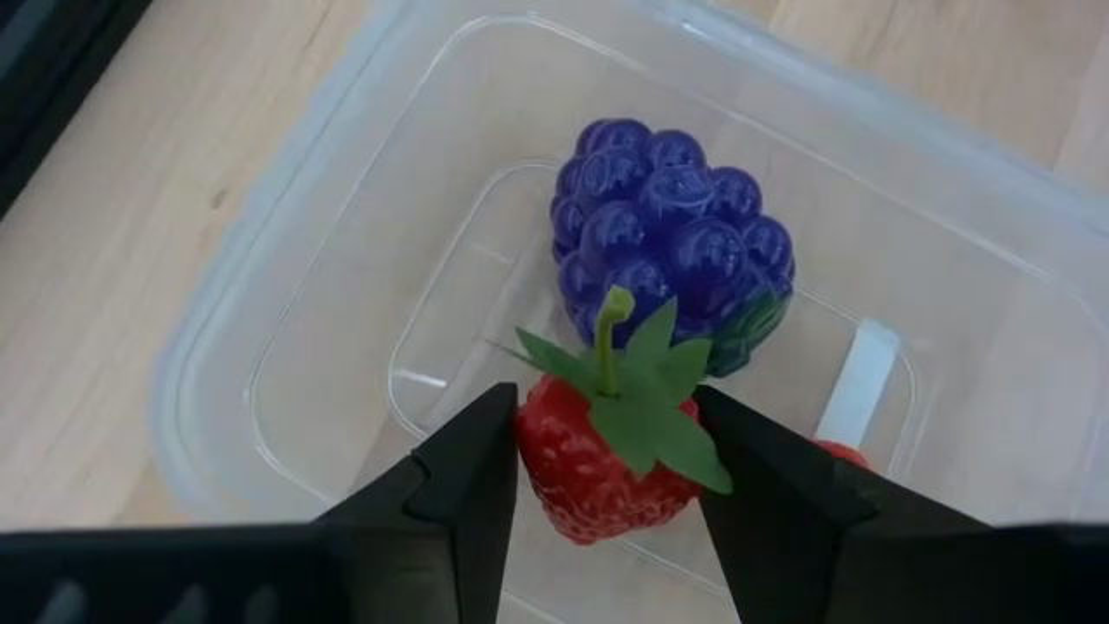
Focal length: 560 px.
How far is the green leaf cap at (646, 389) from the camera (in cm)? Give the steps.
Physical size ≈ 2.3 cm
Edge pixels: (600, 434), (699, 339)
Size in pixels = √((699 − 600)² + (434 − 339)²) = 137 px
Depth = focal length × physical size / size in pixels = 560 × 2.3 / 137 = 9.4 cm
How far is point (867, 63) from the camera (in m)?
0.17
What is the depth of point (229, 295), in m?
0.14
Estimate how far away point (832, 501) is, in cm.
6.3
